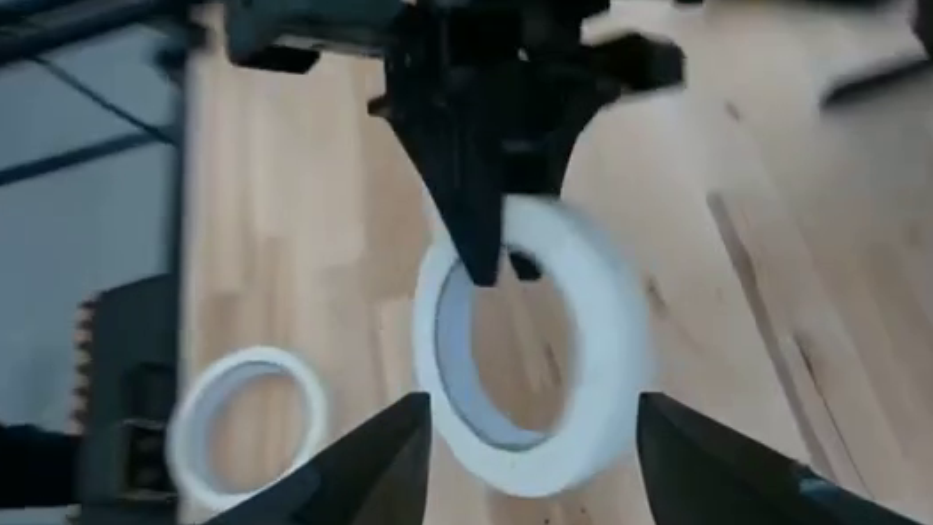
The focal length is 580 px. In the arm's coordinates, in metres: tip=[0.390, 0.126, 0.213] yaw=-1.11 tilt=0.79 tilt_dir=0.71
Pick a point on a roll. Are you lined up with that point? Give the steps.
Roll: at (531, 352)
Spot straight below the gripper: (579, 475)
Gap right in the image ≈ -0.035 m
Gap up in the image ≈ 0.089 m
Image right, in the arm's axes = (cos(yaw), sin(yaw)) = (cos(-1.11), sin(-1.11)) = (0.445, -0.896)
Image up, in the arm's axes = (-sin(yaw), cos(yaw)) = (0.896, 0.445)
Move = gap right × image right + gap up × image up = -0.035 × (0.445, -0.896) + 0.089 × (0.896, 0.445) = (0.064, 0.071) m
New position = tip + move = (0.390, 0.126) + (0.064, 0.071) = (0.454, 0.197) m
Distance to move = √(0.064² + 0.071²) = 0.096 m
Lined up (within 0.02 m)? 0.096 ≥ 0.02, so no
